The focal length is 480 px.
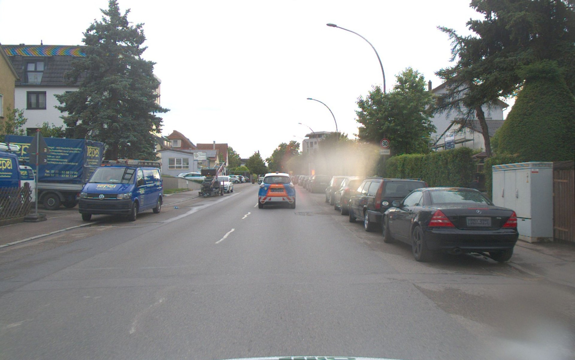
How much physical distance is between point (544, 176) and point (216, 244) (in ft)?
24.1

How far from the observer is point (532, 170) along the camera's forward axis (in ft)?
35.1

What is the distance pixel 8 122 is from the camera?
3189 centimetres

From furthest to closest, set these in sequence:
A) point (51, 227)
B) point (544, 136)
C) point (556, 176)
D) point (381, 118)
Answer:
point (381, 118)
point (51, 227)
point (544, 136)
point (556, 176)

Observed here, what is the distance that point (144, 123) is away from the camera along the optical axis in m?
29.5

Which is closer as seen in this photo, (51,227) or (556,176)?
(556,176)

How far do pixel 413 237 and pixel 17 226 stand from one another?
39.1ft

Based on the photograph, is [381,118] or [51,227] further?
[381,118]

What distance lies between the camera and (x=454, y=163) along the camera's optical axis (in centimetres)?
1641

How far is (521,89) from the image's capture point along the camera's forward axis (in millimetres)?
13359

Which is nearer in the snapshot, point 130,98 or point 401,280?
point 401,280

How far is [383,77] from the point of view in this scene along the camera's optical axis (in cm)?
2861

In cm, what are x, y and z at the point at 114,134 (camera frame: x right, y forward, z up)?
(-1021, 2780, 233)

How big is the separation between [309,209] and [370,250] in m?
10.7

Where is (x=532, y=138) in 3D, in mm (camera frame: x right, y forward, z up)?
(6236, 12580, 952)

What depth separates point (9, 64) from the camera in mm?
32012

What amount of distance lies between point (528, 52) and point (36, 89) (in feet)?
118

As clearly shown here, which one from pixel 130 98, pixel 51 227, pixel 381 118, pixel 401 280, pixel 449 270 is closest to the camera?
pixel 401 280

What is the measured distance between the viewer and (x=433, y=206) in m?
8.30

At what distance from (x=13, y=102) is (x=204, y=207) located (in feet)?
61.6

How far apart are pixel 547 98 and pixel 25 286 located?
1239 centimetres

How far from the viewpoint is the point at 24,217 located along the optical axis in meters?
16.2

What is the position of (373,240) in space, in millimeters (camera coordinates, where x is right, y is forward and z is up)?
(1856, 11063, -1370)
